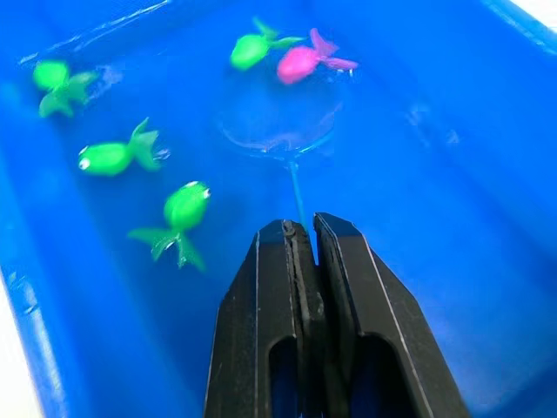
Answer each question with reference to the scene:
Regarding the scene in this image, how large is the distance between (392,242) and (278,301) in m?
0.105

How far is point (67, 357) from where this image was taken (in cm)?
9.1

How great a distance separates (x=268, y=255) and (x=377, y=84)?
146 mm

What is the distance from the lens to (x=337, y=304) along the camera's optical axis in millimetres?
63

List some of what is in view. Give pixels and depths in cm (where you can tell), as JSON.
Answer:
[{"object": "pink toy fish", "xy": [305, 59], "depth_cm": 17.7}, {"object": "small round hoop net", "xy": [280, 131]}]

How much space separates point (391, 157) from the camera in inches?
6.60

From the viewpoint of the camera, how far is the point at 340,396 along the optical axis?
0.060 m

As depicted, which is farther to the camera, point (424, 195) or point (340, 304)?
point (424, 195)

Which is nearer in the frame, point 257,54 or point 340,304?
point 340,304

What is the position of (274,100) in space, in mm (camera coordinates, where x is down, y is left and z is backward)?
(-56, 2, -180)

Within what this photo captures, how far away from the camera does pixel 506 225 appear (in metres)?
0.154

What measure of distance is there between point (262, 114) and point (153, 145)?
58 millimetres

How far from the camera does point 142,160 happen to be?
16.8 cm

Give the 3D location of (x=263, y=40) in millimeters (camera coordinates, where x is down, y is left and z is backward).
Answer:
(-92, 9, -189)

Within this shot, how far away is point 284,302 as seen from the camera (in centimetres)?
6.0

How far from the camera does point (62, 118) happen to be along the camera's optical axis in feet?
0.583

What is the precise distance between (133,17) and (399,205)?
18.4cm
